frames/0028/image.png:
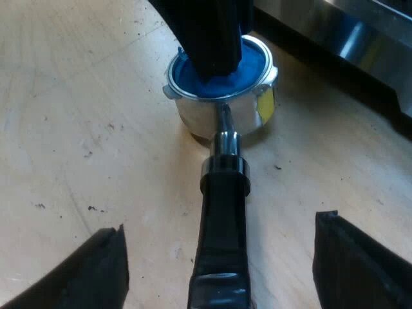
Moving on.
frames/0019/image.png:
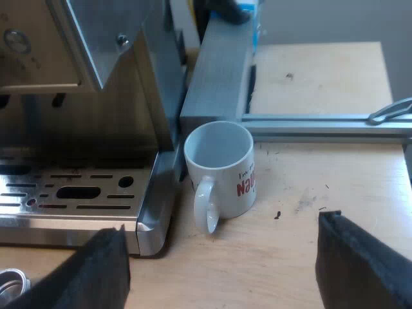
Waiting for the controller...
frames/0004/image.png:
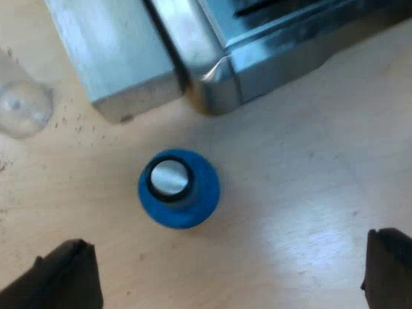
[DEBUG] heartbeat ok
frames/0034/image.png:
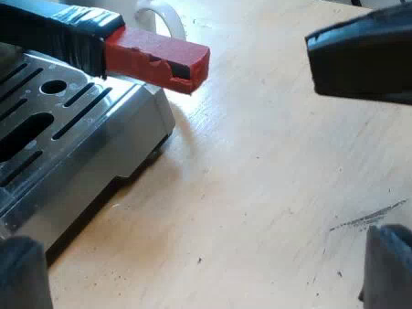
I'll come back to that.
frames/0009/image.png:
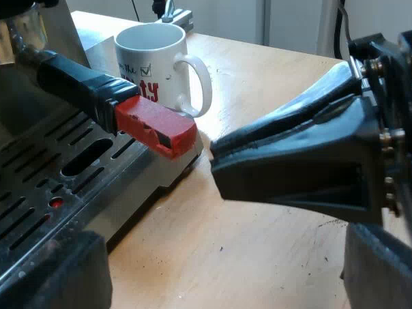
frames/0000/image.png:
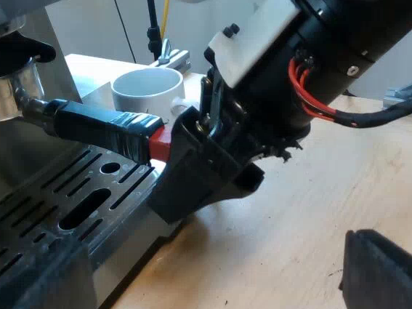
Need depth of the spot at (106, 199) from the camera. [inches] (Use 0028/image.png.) 8.5
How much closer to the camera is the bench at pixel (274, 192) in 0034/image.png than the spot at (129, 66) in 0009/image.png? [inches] 2.7
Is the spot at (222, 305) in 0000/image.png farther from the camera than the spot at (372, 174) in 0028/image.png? Yes.
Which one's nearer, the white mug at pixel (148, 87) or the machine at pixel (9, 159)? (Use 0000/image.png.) machine
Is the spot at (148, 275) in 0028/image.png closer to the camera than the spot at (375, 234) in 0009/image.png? No.
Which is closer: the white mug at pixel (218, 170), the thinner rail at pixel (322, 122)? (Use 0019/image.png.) white mug
